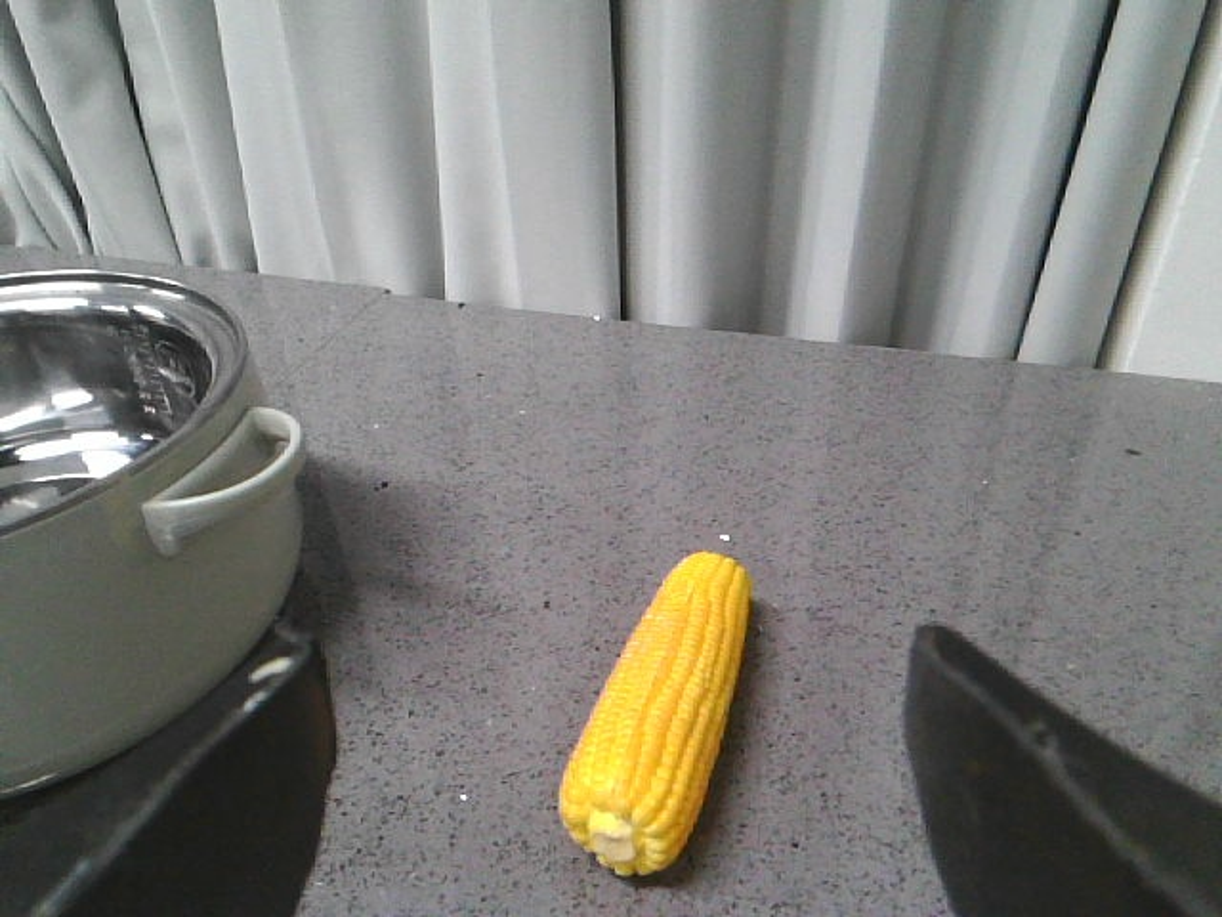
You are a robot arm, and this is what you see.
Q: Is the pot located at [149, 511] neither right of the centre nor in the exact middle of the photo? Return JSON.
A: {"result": "yes"}
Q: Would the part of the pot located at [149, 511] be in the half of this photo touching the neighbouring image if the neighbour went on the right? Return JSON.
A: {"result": "no"}
